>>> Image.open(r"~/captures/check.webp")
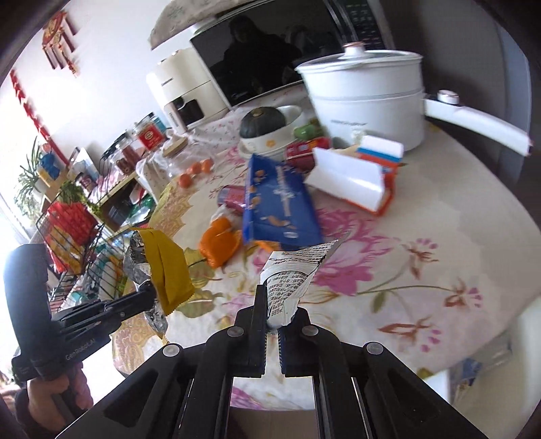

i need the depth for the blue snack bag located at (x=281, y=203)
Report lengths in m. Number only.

0.258

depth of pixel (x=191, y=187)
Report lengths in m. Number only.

0.528

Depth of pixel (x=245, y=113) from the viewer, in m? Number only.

0.501

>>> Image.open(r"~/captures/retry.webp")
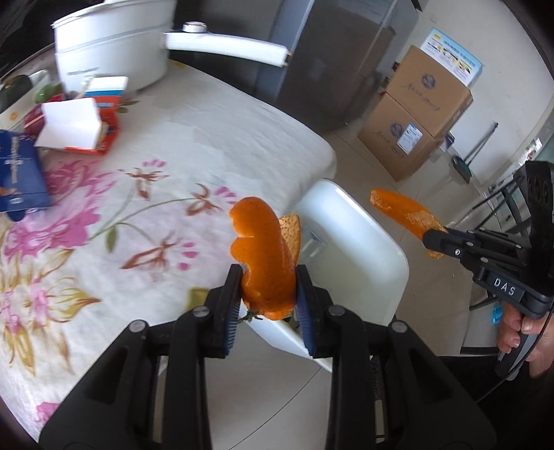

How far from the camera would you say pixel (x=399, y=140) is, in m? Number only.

0.785

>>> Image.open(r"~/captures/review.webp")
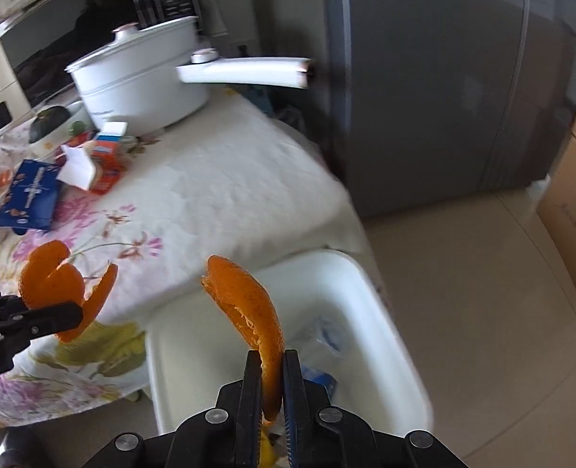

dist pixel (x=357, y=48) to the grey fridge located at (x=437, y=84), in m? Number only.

0.169

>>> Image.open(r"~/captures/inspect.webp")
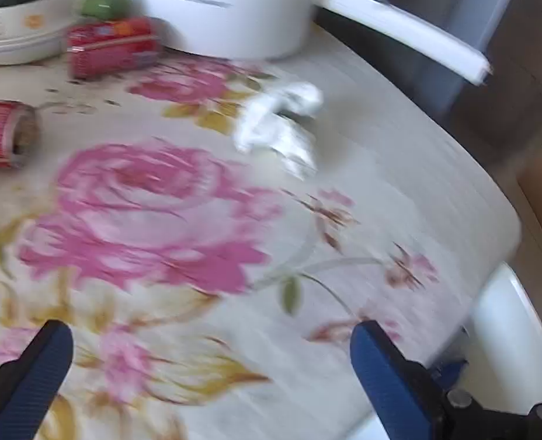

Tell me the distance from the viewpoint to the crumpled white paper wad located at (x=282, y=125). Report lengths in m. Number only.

0.257

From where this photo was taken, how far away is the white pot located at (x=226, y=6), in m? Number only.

0.282

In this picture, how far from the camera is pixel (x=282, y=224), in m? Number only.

0.244

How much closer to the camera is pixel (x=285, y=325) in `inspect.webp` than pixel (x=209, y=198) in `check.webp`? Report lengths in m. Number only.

0.244

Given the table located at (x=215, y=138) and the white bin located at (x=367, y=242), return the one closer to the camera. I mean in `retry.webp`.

table

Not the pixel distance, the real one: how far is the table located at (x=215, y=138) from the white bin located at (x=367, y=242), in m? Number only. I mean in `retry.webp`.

0.283

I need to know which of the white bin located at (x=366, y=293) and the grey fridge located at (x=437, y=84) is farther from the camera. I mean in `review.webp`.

grey fridge

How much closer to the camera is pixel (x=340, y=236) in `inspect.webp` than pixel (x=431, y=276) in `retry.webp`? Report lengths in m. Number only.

0.390

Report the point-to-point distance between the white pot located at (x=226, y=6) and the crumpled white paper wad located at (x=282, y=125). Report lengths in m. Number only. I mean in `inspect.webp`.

0.134

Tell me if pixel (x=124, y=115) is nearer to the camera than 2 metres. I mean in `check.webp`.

Yep.

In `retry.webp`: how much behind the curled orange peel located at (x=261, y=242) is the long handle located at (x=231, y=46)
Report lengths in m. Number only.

0.150

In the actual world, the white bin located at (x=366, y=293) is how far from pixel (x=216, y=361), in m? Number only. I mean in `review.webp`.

0.232

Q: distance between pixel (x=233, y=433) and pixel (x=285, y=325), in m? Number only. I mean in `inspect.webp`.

0.068

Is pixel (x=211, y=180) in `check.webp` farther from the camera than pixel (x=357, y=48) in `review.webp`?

Yep.

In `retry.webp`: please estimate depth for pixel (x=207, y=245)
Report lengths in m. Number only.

0.167

